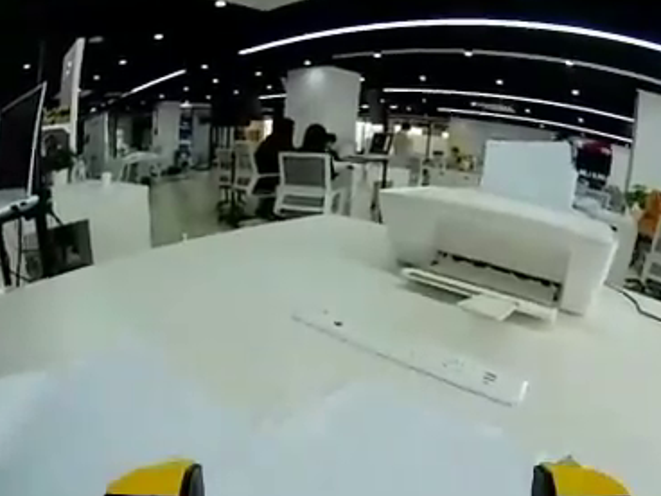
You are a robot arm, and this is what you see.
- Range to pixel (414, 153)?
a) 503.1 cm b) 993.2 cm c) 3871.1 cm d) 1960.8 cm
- a) 503.1 cm
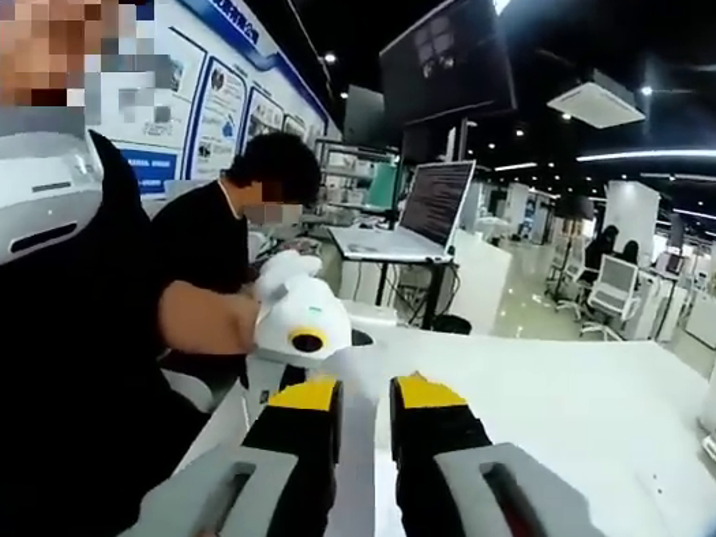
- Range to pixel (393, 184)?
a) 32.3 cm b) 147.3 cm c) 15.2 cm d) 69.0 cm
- b) 147.3 cm
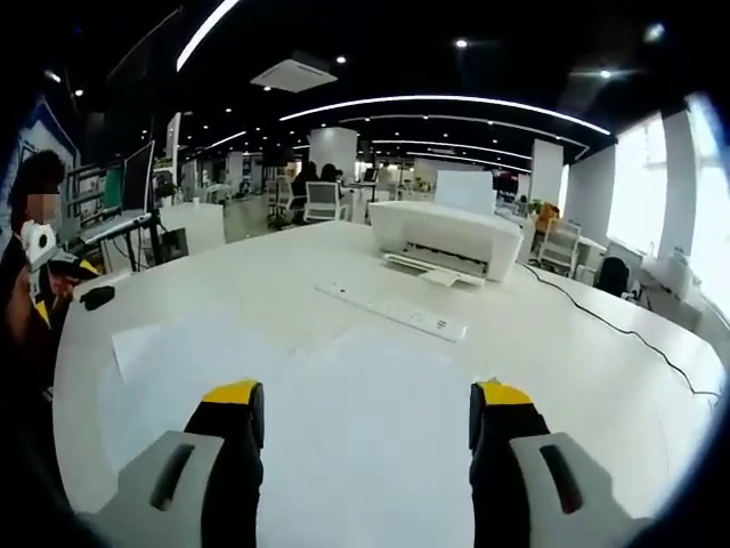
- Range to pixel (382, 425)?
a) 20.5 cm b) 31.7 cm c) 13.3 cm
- a) 20.5 cm
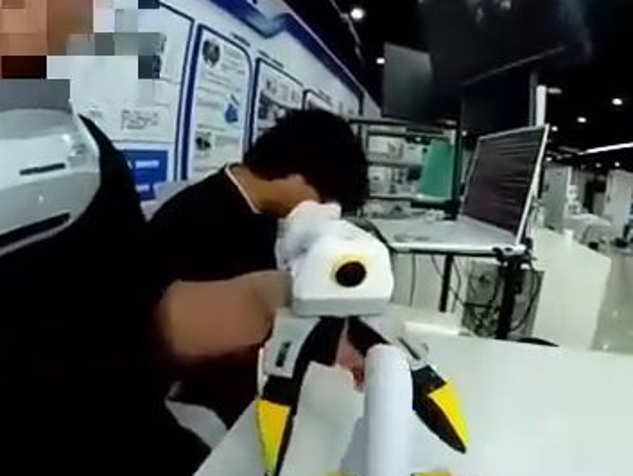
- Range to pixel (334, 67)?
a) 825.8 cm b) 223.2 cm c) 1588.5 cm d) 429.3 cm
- d) 429.3 cm
